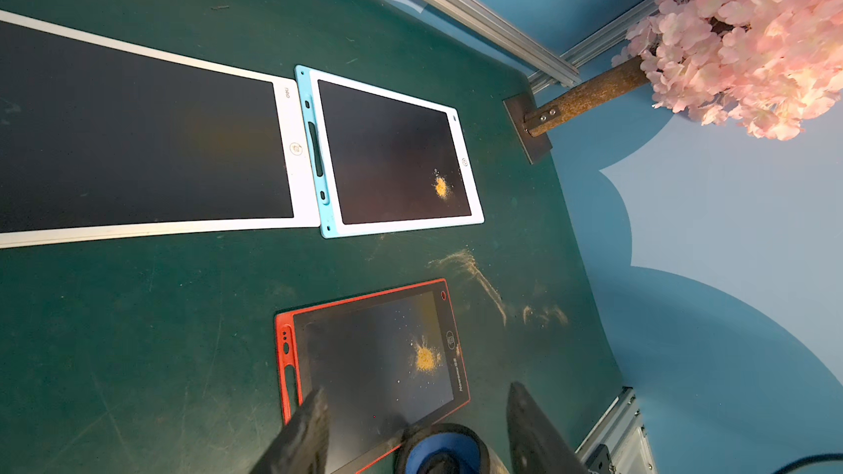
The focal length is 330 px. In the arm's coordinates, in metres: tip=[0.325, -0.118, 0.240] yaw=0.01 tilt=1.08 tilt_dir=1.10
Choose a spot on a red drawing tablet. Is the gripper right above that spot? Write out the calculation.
Red drawing tablet: pixel (372, 346)
Spot straight below the gripper: (220, 368)
Gap right in the picture: about 0.134 m
Gap up in the picture: about 0.016 m
Picture right, in the arm's axes = (cos(yaw), sin(yaw)) = (cos(0.01), sin(0.01)) = (1.000, 0.010)
Picture up, in the arm's axes = (-sin(yaw), cos(yaw)) = (-0.010, 1.000)
Move = gap right * picture right + gap up * picture up = 0.134 * (1.000, 0.010) + 0.016 * (-0.010, 1.000) = (0.134, 0.017) m
New position = tip + move = (0.325, -0.118) + (0.134, 0.017) = (0.459, -0.101) m
Length of the move = sqrt(0.134^2 + 0.017^2) = 0.135 m
Lined up (within 0.02 m)? 0.135 >= 0.02, so no
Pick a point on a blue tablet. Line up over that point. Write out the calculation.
Blue tablet: pixel (391, 167)
Spot straight below the gripper: (220, 368)
Gap right in the picture: about 0.146 m
Gap up in the picture: about 0.209 m
Picture right, in the arm's axes = (cos(yaw), sin(yaw)) = (cos(0.01), sin(0.01)) = (1.000, 0.010)
Picture up, in the arm's axes = (-sin(yaw), cos(yaw)) = (-0.010, 1.000)
Move = gap right * picture right + gap up * picture up = 0.146 * (1.000, 0.010) + 0.209 * (-0.010, 1.000) = (0.144, 0.210) m
New position = tip + move = (0.325, -0.118) + (0.144, 0.210) = (0.469, 0.092) m
Length of the move = sqrt(0.144^2 + 0.210^2) = 0.255 m
Lined up already (within 0.02 m)? 0.255 >= 0.02, so no
